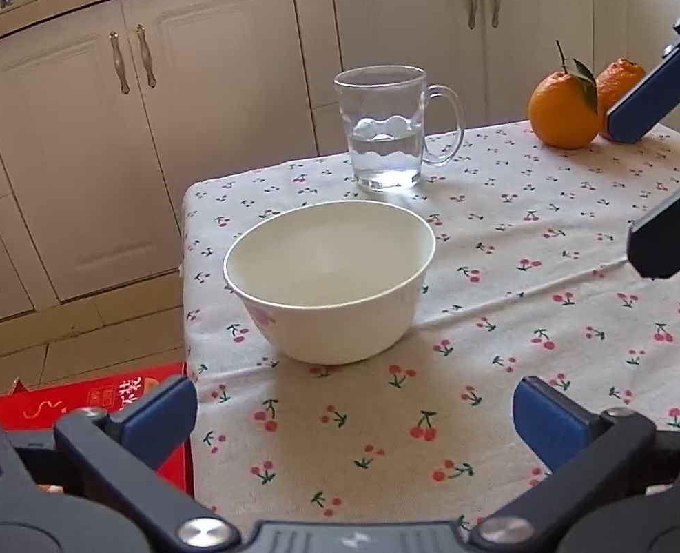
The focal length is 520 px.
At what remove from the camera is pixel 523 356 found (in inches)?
10.07

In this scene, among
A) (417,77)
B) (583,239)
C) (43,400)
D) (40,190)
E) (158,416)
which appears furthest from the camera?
(40,190)

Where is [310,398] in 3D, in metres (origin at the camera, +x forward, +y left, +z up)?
(0.250, 0.015, -0.060)

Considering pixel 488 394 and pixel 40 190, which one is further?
pixel 40 190

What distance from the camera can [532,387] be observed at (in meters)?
0.127

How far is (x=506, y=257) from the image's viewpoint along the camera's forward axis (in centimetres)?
33.7

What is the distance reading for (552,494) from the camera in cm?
6.7

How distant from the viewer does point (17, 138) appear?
96.8 centimetres

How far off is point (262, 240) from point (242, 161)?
0.925m

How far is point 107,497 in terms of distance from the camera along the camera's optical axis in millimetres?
74

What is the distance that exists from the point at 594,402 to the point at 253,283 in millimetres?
189

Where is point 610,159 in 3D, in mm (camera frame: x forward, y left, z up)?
(459, -273, 117)

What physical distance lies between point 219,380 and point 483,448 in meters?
0.141

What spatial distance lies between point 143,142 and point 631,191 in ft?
3.277

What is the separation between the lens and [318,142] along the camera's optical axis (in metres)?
1.191

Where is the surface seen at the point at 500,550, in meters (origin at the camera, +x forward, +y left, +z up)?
(0.056, -0.020, -0.035)

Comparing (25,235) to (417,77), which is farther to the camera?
(25,235)

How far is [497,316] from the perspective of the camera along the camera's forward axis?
28.7 cm

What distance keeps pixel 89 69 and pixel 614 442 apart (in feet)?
3.783

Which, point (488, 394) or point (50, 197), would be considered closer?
point (488, 394)

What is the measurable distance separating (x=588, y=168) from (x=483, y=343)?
10.69 inches

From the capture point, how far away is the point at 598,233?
34.6cm

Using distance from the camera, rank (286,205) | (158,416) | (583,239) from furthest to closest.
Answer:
(286,205), (583,239), (158,416)
